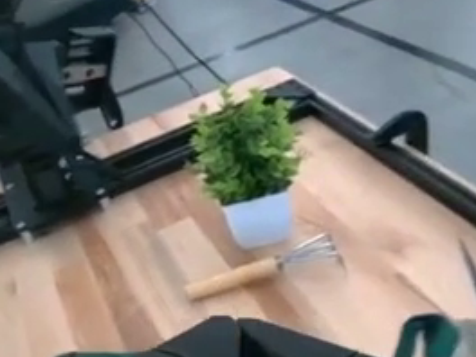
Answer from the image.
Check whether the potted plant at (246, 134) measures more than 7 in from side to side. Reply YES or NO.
NO
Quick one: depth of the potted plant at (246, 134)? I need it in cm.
53.7
